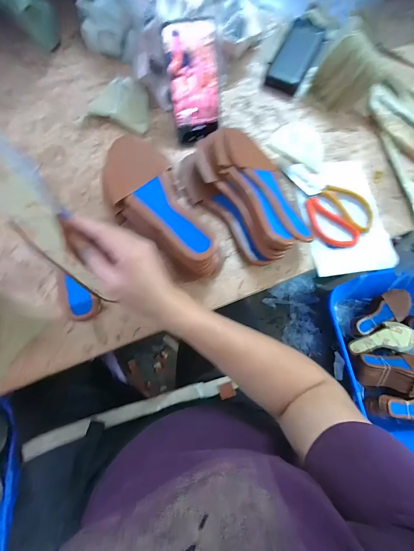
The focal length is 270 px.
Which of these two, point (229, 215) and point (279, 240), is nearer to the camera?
point (279, 240)

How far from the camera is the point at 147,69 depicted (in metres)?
0.454

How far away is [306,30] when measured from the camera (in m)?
0.533

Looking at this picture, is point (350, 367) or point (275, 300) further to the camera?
point (275, 300)

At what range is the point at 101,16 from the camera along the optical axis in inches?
19.22

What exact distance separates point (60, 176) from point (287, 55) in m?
0.488

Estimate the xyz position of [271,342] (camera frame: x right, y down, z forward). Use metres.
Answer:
(0.081, 0.085, 0.343)

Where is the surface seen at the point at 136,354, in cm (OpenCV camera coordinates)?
(-26.4, 29.8, 102.7)

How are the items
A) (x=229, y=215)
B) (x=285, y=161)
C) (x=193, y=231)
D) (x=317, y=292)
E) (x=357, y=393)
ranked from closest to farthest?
(x=193, y=231)
(x=229, y=215)
(x=285, y=161)
(x=357, y=393)
(x=317, y=292)

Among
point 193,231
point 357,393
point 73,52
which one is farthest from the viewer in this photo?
point 357,393

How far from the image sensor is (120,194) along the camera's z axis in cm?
38.9

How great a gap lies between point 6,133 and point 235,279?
0.467m

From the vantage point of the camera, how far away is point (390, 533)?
0.537 ft

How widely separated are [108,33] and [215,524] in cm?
72.8

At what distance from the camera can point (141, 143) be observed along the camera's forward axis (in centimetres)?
41.5

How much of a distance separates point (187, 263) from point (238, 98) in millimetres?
384

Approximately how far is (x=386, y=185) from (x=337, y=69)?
0.745ft

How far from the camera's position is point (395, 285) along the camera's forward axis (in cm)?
106.9

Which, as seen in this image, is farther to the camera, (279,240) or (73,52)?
(73,52)

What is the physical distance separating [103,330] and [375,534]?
339 mm

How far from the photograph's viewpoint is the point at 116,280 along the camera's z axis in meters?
0.289

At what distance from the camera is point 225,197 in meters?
0.421

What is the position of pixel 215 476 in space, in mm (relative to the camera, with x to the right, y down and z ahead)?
(7, 160, 217)
